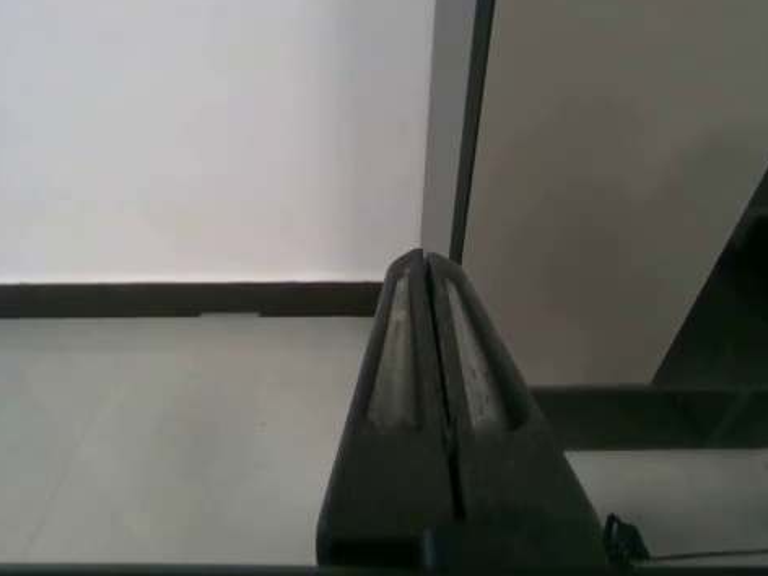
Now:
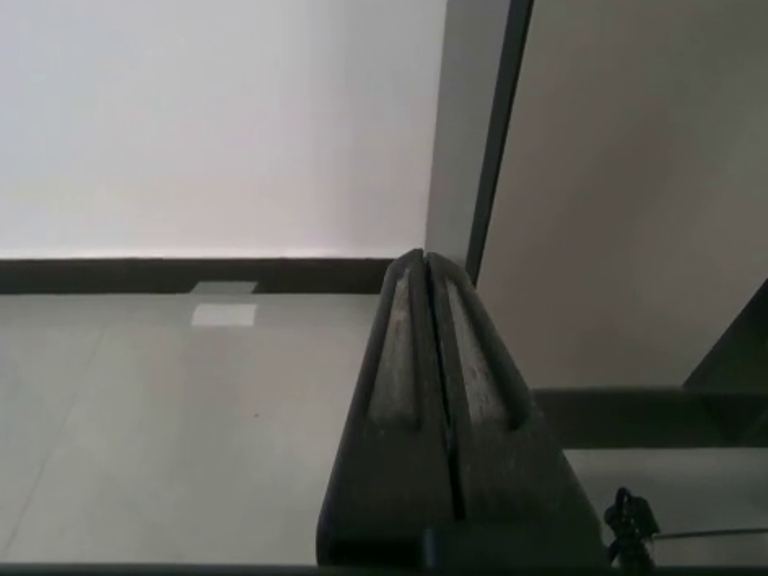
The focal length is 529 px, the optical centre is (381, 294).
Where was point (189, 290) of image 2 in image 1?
[199, 314]
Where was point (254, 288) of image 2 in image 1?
[260, 312]
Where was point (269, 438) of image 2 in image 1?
[275, 444]
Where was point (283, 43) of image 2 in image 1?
[292, 90]
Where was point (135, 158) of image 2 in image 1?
[159, 190]
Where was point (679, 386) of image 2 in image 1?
[647, 383]
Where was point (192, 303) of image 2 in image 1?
[202, 326]
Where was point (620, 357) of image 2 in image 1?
[589, 351]
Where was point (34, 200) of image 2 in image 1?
[66, 230]
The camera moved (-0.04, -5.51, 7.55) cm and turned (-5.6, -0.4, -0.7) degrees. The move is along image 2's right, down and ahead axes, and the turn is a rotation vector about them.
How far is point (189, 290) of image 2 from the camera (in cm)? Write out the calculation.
In image 1: (199, 314)
Lens distortion: small
With the camera's turn undone = (199, 314) rotated by (5.6, 0.4, 0.7) degrees = (203, 260)
Shift in y = 260 − 290 = -30 px
Pixels from centre = 260 − 294 = -34 px
Depth = (focal length × move down − pixels from centre × move ahead) / shift = (529 × (-5.51) − (-34) × 7.55) / (-30) = (-2914.79 − (-256.7)) / (-30) = -2658.09 / (-30) = 88.6 cm
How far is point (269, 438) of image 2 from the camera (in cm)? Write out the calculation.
In image 1: (275, 444)
Lens distortion: small
With the camera's turn undone = (275, 444) rotated by (5.6, 0.4, 0.7) degrees = (280, 388)
Shift in y = 388 − 438 = -50 px
Pixels from centre = 388 − 294 = 94 px
Depth = (focal length × move down − pixels from centre × move ahead) / shift = (529 × (-5.51) − 94 × 7.55) / (-50) = (-2914.79 − 709.7) / (-50) = -3624.49 / (-50) = 72.5 cm
